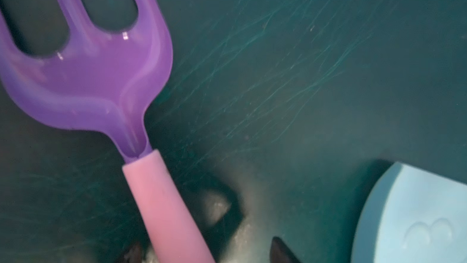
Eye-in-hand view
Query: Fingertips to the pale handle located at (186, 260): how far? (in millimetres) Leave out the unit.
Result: 14
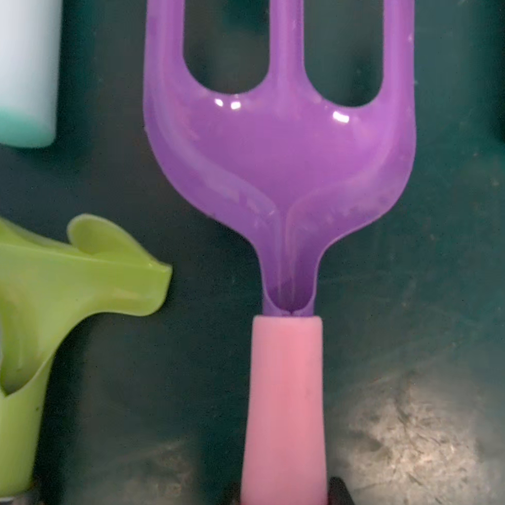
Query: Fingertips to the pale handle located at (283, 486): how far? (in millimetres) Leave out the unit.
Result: 22
